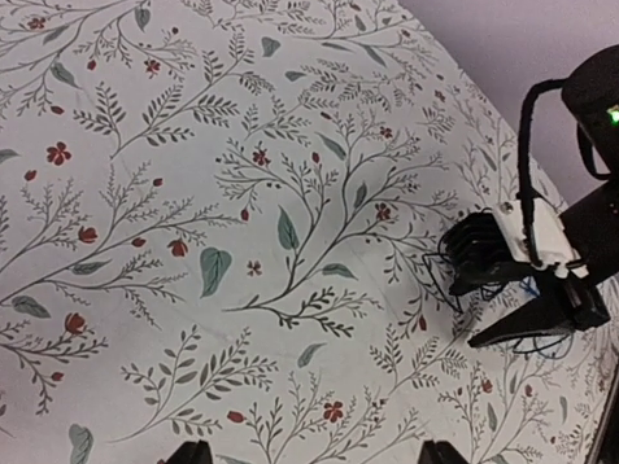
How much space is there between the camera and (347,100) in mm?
394

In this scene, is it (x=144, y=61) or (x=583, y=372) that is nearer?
(x=144, y=61)

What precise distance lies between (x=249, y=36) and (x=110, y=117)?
163 mm

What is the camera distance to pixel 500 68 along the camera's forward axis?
0.551 meters

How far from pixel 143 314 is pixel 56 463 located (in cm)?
9.6

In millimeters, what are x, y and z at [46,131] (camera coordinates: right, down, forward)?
(-172, -66, 249)

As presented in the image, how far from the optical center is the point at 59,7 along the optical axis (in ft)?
0.968

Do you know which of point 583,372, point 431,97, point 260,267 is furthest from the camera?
point 431,97

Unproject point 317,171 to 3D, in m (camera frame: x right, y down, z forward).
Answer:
(0.006, -0.046, 0.337)

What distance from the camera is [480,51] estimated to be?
22.03 inches

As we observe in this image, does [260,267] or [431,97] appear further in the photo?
[431,97]

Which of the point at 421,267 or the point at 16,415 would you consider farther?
the point at 421,267

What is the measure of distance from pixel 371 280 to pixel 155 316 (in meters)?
0.154

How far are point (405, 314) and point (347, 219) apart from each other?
3.25 inches

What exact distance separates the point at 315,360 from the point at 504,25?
0.513 meters

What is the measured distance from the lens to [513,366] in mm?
345

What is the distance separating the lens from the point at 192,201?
27.8cm

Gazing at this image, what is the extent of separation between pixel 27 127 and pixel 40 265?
0.097 m

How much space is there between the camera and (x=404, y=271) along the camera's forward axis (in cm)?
33.3

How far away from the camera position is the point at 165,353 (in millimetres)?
229

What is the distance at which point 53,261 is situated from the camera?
220mm

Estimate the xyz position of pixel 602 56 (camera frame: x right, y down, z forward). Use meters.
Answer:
(0.176, -0.106, 0.211)

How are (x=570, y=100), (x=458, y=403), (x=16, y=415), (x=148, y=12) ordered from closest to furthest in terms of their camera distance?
1. (x=16, y=415)
2. (x=570, y=100)
3. (x=458, y=403)
4. (x=148, y=12)
